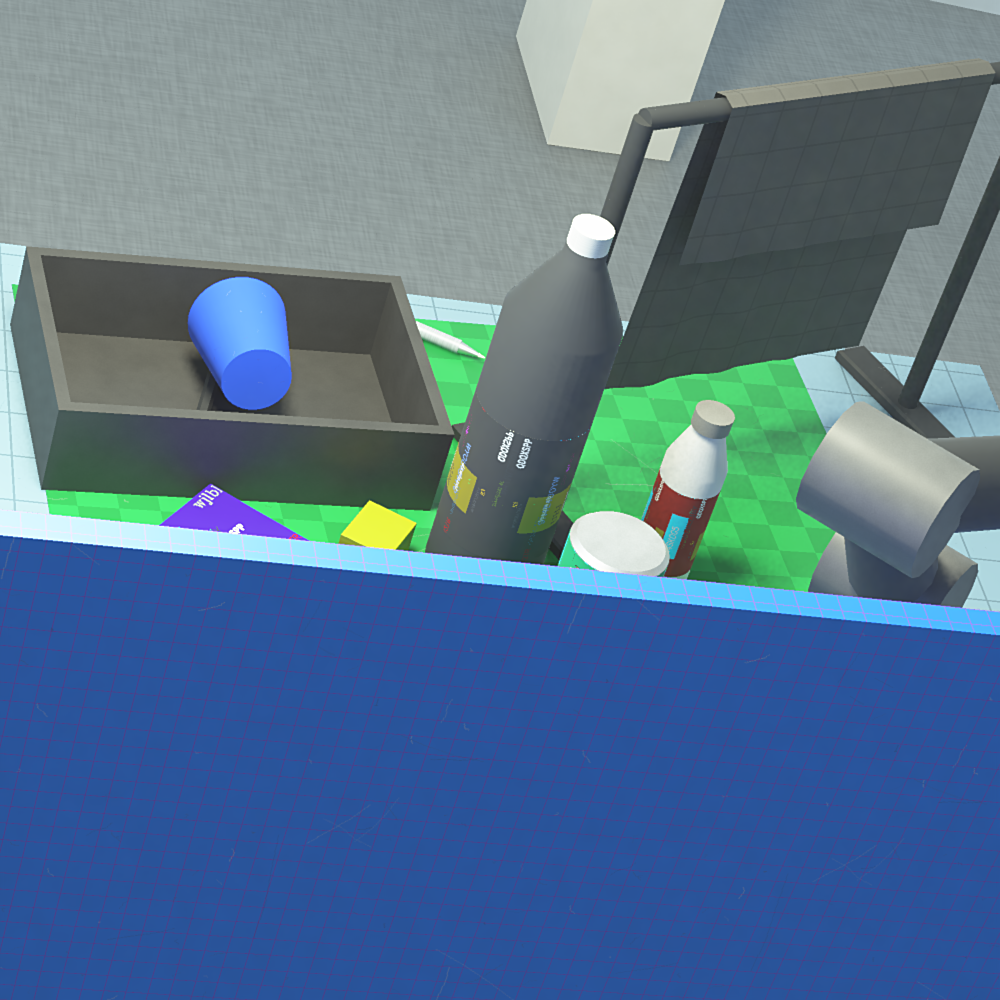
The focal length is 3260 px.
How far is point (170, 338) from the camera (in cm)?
255.7
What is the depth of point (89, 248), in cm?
387.3
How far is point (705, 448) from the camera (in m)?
2.403
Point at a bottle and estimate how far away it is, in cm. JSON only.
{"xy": [533, 406], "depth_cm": 230.2}
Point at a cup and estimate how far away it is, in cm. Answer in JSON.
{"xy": [243, 340], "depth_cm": 244.4}
